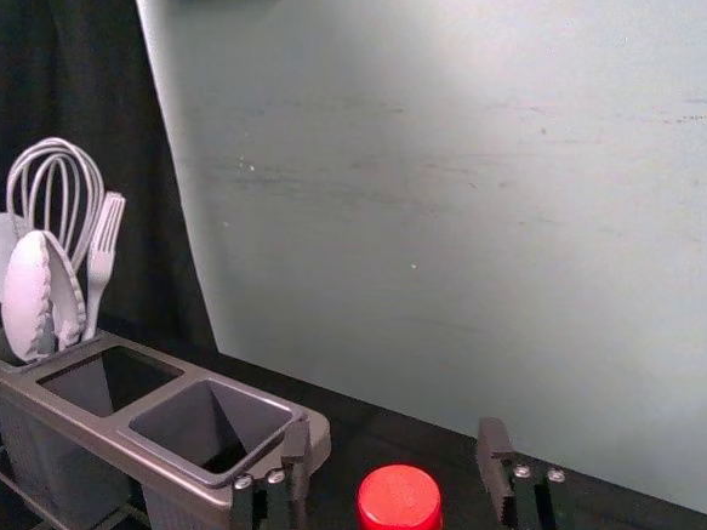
Operator: Compute the depth of the spot at pixel x=157, y=366 in camera coordinates. Measure in mm.
Robot: 255 millimetres
Operator: What is the true 3D distance from the spot at pixel x=462, y=408 to the spot at pixel x=678, y=30 (mm)?
Robot: 589 millimetres
Operator: depth from camera for the fork seen at x=106, y=243
Measure in mm.
Robot: 260 millimetres
